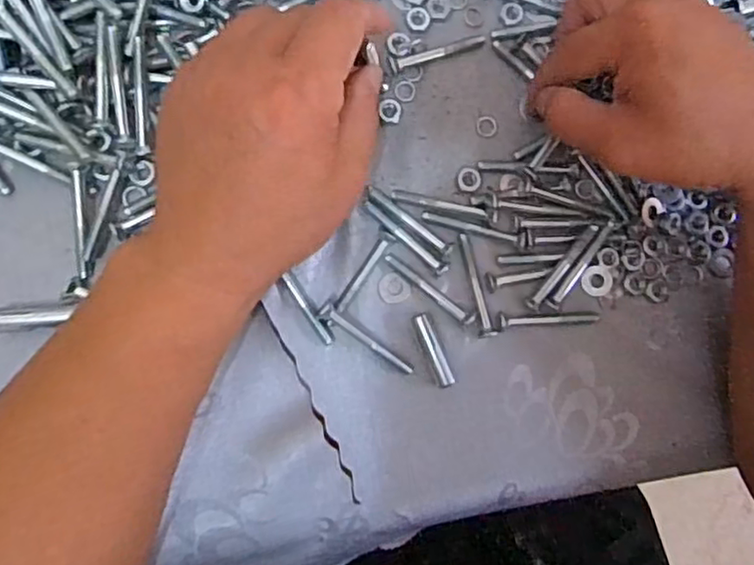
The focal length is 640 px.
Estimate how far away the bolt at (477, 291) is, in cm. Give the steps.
Opposite edges: (461, 234), (489, 335)
Actual size ≈ 5.6 cm
Size in the image = √((489 − 461)² + (335 − 234)²) = 105 px
Distance from the camera = focal length × actual size ÷ size in the image = 640 × 5.6 ÷ 105 = 34.1 cm
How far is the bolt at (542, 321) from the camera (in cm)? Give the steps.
Opposite edges: (497, 321), (599, 319)
Actual size ≈ 5.5 cm
Size in the image = √((599 − 497)² + (321 − 319)²) = 102 px
Distance from the camera = focal length × actual size ÷ size in the image = 640 × 5.5 ÷ 102 = 34.5 cm
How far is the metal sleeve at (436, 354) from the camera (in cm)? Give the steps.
Opposite edges: (418, 313), (448, 387)
Actual size ≈ 4.1 cm
Size in the image = √((448 − 418)² + (387 − 313)²) = 80 px
Distance from the camera = focal length × actual size ÷ size in the image = 640 × 4.1 ÷ 80 = 32.8 cm
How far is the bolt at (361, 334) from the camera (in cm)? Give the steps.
Opposite edges: (322, 308), (408, 374)
Actual size ≈ 5.6 cm
Size in the image = √((408 − 322)² + (374 − 308)²) = 108 px
Distance from the camera = focal length × actual size ÷ size in the image = 640 × 5.6 ÷ 108 = 33.2 cm
